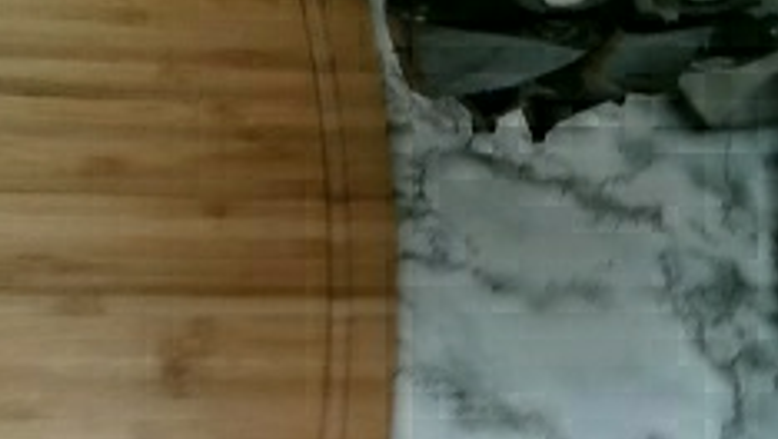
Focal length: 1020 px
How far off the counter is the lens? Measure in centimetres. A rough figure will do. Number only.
38
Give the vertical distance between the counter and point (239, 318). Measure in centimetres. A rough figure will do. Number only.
2
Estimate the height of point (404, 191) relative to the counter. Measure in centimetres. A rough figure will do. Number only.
0
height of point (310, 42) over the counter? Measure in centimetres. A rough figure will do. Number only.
2
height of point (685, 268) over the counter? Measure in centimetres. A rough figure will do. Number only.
0
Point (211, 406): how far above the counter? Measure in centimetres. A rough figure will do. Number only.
2
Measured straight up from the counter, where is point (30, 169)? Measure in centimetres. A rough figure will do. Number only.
2
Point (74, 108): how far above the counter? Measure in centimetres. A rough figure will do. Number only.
2
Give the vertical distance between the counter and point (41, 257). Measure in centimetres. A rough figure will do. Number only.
2
